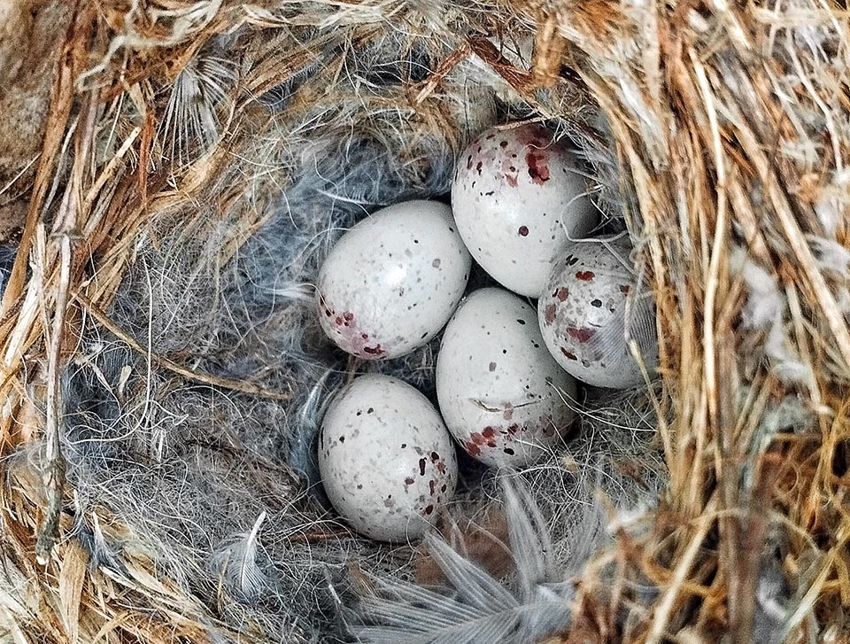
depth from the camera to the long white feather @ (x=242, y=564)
The camera is 4.8 in from the long white feather @ (x=242, y=564).
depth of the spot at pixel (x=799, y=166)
The camera is 4.2 in from the spot at pixel (x=799, y=166).
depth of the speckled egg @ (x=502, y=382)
The camera is 5.0 in from the speckled egg @ (x=502, y=382).
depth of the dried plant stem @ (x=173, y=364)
The camera is 5.1 in from the dried plant stem @ (x=173, y=364).
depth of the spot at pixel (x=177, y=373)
The camera is 5.2 in from the spot at pixel (x=177, y=373).
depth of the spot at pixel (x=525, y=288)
The camera is 5.1 in from the spot at pixel (x=525, y=288).
